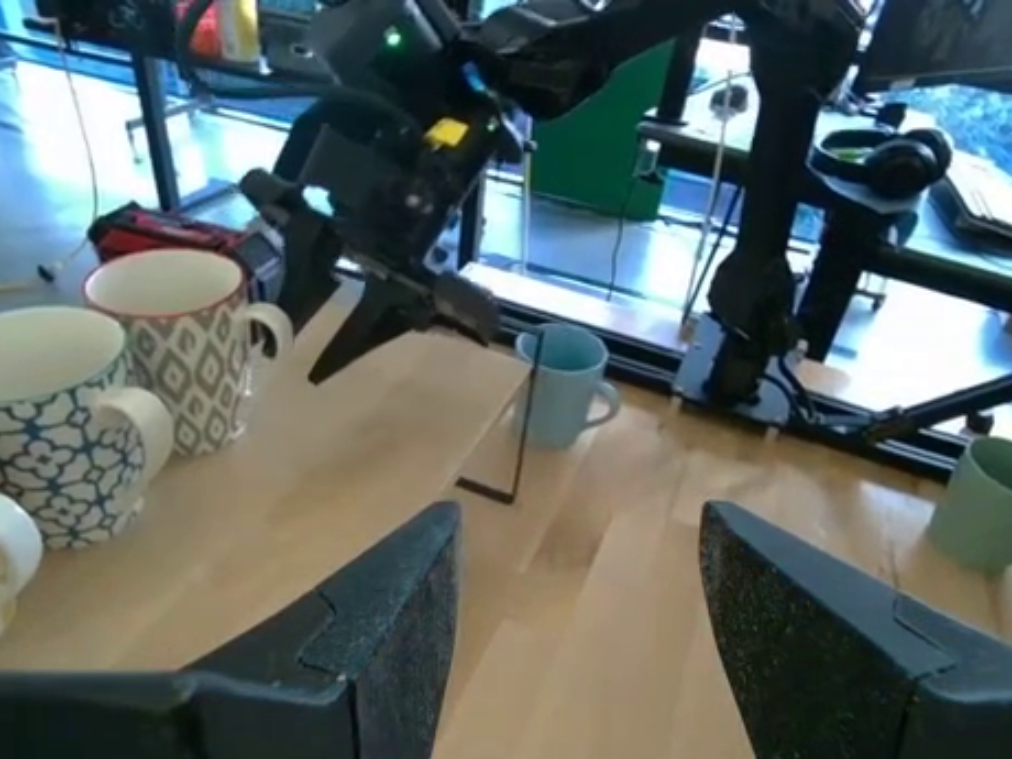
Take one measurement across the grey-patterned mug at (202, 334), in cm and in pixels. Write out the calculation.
Real size ≈ 10.8 cm
Opposite edges: (153, 250), (246, 410)
Apparent size = √((246 - 153)² + (410 - 250)²) = 185 px
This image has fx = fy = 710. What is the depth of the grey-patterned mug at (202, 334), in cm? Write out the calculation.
Depth = focal length · real size / apparent size = 710 · 10.8 / 185 = 41.4 cm
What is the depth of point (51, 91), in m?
4.29
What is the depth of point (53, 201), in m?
3.12
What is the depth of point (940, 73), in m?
1.06
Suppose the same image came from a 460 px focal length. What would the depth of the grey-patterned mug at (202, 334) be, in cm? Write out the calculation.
Depth = focal length · real size / apparent size = 460 · 10.8 / 185 = 26.9 cm
